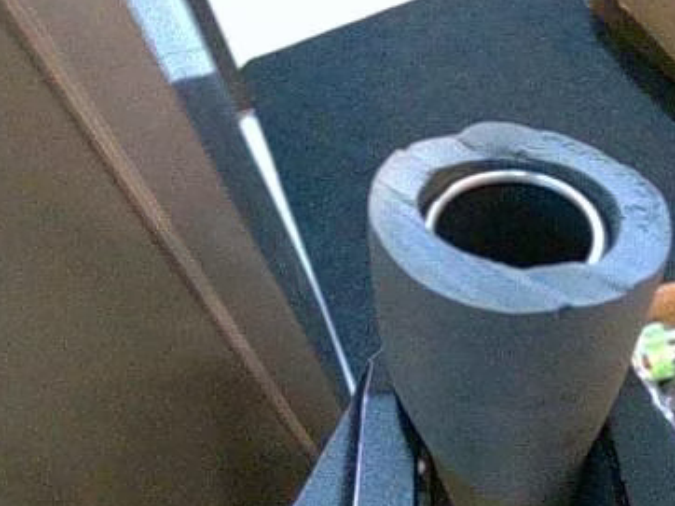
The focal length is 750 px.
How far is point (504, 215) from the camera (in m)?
0.078
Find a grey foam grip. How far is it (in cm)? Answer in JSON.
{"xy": [506, 359], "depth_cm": 6.3}
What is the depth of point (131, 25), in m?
0.430
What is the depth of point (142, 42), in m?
0.439
